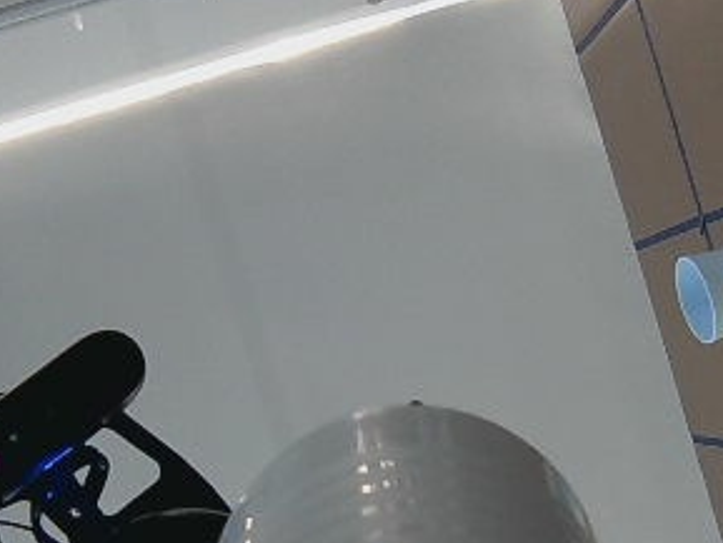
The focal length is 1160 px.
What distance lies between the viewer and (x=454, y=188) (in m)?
2.402

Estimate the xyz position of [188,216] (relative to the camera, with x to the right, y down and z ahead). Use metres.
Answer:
(-0.354, -0.111, 2.402)

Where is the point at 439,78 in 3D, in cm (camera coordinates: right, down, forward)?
(15.6, -38.7, 240.5)

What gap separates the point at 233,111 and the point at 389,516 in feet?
7.514

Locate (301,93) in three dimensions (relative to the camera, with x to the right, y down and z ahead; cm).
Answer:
(-12.2, -35.8, 240.7)

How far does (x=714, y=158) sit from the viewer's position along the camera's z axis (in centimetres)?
109.1

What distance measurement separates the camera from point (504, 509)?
0.535ft

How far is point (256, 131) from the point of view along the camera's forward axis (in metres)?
2.406

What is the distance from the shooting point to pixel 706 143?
1.096 metres

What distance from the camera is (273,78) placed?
94.75 inches

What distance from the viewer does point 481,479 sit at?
0.169 meters

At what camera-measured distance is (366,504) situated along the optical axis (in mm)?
164

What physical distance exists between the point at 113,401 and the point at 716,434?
42.03 inches

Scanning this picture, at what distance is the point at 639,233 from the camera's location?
4.484 ft
